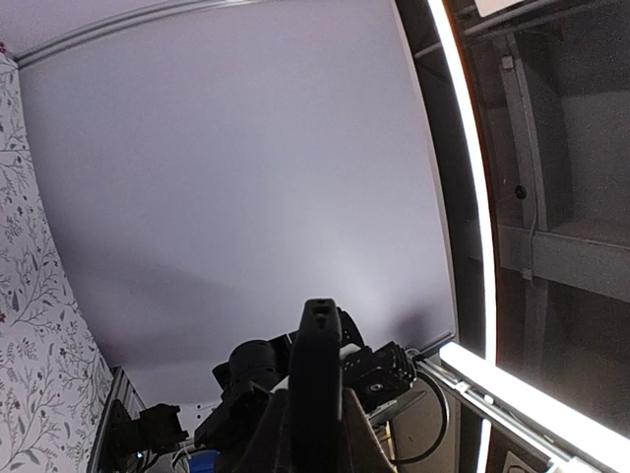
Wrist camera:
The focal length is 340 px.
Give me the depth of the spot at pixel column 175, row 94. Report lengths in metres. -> Around 0.624 m.
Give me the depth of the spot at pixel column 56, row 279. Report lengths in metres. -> Around 0.500 m.
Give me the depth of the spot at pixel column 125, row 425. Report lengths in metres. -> Around 0.475 m.
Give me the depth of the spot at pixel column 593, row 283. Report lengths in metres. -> Around 1.637 m.
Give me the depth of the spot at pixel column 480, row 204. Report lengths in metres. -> Around 2.049 m.
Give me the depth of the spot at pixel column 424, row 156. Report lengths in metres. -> Around 0.857 m.
